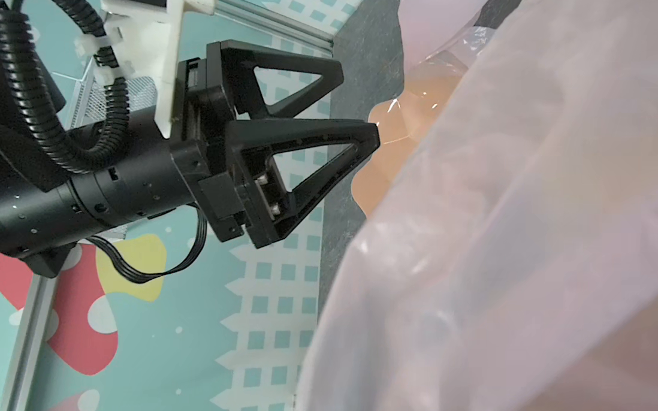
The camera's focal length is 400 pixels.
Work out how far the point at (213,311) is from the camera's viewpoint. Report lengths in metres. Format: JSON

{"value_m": 0.799}

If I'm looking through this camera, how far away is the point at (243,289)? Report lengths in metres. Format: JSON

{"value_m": 0.823}

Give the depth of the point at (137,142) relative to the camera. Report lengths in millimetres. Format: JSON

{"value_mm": 236}

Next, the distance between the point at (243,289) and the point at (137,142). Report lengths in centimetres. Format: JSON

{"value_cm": 61.6}

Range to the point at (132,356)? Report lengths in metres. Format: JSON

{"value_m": 0.743}

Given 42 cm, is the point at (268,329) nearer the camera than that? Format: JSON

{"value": false}

